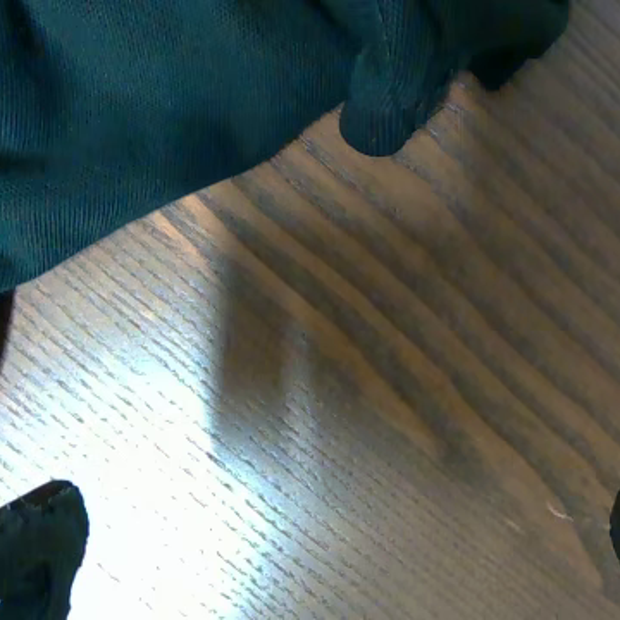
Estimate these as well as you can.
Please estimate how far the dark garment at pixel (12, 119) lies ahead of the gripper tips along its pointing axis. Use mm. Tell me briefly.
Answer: Estimated 58 millimeters.
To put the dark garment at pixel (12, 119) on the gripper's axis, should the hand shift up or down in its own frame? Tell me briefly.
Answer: It's up in the gripper's frame.
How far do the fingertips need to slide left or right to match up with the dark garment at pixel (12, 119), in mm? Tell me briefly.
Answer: 75 millimeters to the left.
